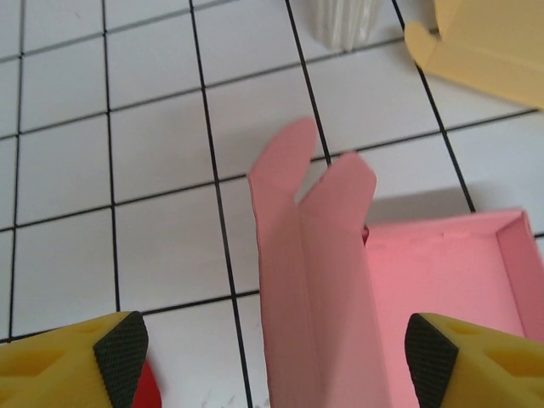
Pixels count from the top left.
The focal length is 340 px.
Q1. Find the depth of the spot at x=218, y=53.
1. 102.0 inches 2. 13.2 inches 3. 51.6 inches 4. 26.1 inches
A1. 2

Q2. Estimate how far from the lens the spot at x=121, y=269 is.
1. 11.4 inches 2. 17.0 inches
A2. 1

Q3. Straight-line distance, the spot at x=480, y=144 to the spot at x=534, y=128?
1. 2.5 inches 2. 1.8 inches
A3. 2

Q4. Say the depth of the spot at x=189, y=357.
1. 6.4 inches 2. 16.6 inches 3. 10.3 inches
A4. 3

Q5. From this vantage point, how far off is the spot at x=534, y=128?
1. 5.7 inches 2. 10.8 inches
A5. 2

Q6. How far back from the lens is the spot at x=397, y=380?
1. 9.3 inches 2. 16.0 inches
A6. 1

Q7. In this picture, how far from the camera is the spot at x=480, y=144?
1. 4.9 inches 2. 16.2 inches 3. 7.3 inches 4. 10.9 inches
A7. 4

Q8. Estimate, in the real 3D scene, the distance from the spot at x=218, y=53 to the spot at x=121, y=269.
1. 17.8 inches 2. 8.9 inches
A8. 2

